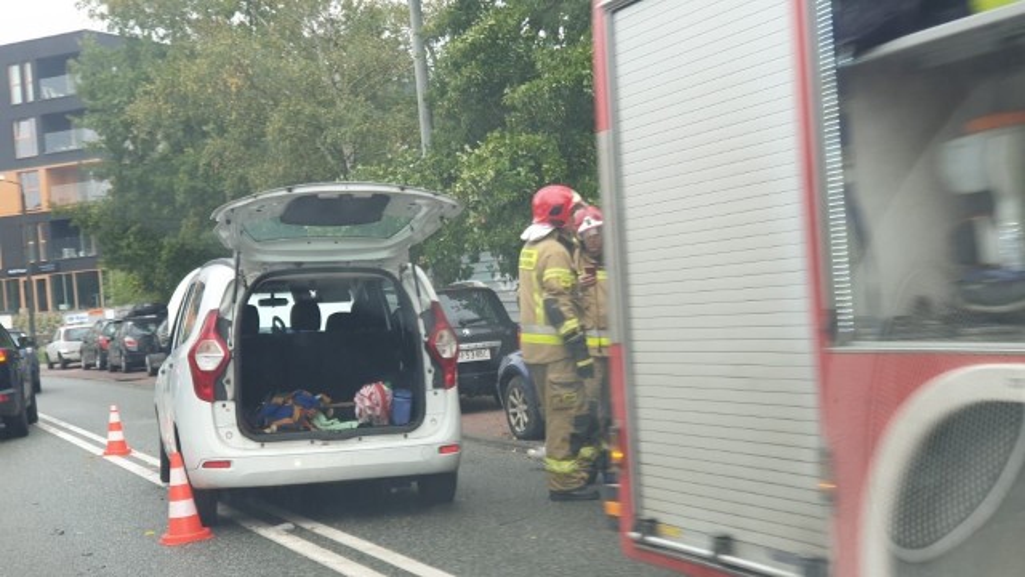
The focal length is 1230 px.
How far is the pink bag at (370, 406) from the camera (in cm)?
789.5
